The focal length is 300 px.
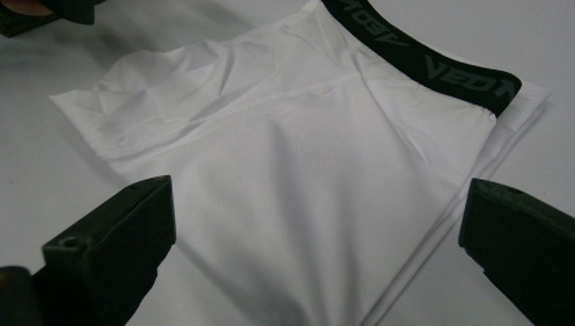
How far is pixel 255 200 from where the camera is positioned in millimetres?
162

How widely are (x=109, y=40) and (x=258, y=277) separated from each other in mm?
260

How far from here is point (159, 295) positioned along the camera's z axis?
138 mm

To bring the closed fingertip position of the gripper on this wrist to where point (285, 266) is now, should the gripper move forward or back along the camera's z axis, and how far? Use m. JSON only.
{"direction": "forward", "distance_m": 0.028}

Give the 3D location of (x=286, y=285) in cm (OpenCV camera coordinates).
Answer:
(0.0, 5.6, 13.6)

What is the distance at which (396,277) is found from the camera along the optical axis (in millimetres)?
133

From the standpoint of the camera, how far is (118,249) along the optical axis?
0.06m

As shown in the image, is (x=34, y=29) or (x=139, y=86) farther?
(x=34, y=29)

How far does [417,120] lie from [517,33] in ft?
0.46

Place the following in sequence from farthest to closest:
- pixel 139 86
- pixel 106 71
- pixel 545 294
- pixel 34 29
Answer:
pixel 34 29, pixel 106 71, pixel 139 86, pixel 545 294

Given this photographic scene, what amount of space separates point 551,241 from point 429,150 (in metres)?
0.11

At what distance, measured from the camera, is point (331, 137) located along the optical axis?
175 millimetres

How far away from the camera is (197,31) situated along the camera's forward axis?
0.27 m

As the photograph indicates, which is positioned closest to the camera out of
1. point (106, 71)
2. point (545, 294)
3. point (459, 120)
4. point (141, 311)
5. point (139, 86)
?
point (545, 294)

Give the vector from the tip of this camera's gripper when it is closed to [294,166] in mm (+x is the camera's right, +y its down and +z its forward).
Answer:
(-4, -7, 55)

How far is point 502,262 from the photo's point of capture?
77 mm

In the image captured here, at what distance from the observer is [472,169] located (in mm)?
160

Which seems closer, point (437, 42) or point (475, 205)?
point (475, 205)

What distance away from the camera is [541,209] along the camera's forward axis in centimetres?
6.9

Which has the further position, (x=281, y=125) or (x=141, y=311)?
(x=281, y=125)

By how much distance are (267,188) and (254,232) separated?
2.6 cm

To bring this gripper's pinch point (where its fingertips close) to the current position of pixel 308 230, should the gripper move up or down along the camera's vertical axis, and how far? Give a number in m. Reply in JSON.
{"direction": "down", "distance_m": 0.026}

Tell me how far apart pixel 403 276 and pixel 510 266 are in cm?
6.4

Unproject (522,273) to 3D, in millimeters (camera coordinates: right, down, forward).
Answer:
(58, 27, 71)

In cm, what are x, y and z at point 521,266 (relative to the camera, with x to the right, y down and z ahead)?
(5.8, 2.5, 7.2)

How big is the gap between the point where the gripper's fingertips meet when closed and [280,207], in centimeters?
5.0

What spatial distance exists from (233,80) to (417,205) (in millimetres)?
142
